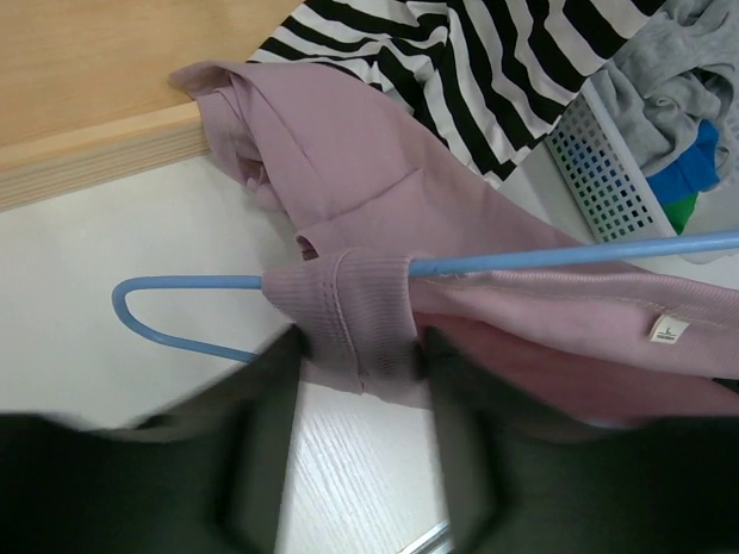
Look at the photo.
The range from the camera to the spot at pixel (694, 86) is 42cm.
In this image, the depth of the spot at pixel (490, 92) is roughly 42cm.
In the real scene, the spot at pixel (210, 237) and the spot at pixel (490, 92) are separated by 28cm, point to point.
The distance between the lens and the spot at pixel (157, 18) is 41cm.
The distance of the spot at pixel (428, 522) from the spot at pixel (474, 129) is about 34cm.
Measured from the camera, the spot at pixel (210, 237) is 37cm away.
